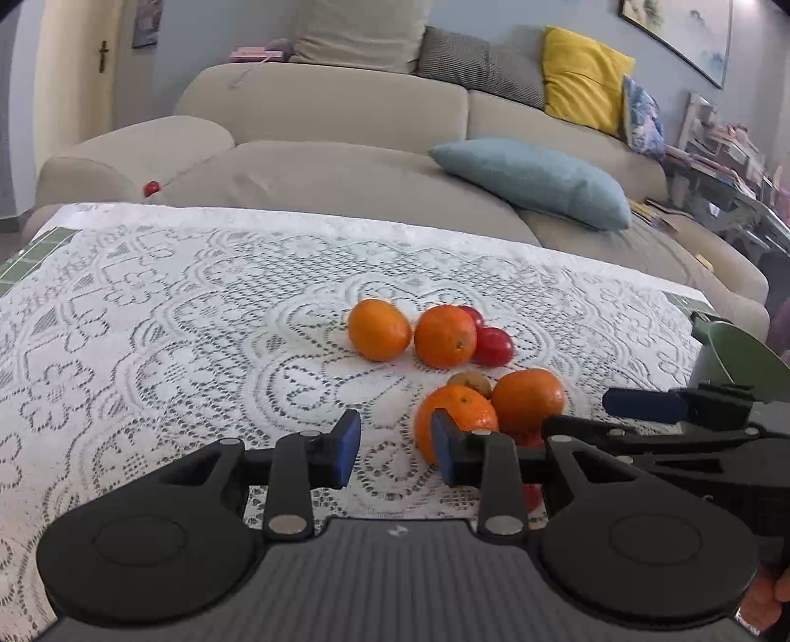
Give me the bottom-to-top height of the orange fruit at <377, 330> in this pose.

0.037 m

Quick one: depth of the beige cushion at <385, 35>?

0.954 m

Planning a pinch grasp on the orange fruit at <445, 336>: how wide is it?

0.043 m

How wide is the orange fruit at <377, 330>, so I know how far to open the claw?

0.043 m

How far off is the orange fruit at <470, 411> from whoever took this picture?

0.182 m

